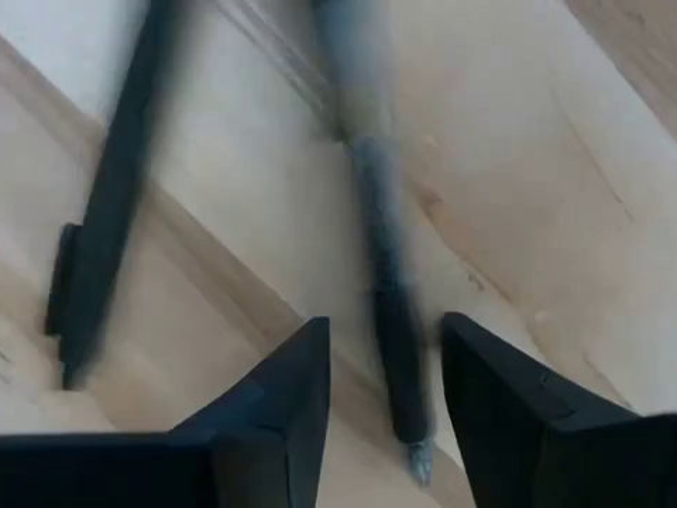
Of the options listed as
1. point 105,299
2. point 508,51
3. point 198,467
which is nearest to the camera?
point 198,467

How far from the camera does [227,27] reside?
0.09m

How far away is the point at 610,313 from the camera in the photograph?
98mm

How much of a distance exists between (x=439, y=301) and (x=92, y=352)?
0.08 meters

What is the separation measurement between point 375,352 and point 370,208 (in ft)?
0.11

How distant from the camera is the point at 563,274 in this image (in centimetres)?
9.6

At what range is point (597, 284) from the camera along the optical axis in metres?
0.10

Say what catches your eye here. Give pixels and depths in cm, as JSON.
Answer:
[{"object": "black pen", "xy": [113, 212], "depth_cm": 9.9}, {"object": "grey pen", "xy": [381, 268], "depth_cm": 9.8}]

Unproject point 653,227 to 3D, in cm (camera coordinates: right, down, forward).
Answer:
(6.3, -0.5, 9.2)

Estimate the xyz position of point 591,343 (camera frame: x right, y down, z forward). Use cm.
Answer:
(5.5, 2.0, 10.0)

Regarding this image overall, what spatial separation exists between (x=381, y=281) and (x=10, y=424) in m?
0.10

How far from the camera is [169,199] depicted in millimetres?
97

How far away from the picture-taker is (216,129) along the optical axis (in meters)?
0.09

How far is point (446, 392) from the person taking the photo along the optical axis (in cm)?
9.6

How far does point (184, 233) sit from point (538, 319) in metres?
0.08

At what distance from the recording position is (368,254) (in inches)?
3.83

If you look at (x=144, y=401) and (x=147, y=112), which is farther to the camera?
(x=144, y=401)

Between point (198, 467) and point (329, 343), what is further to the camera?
point (329, 343)
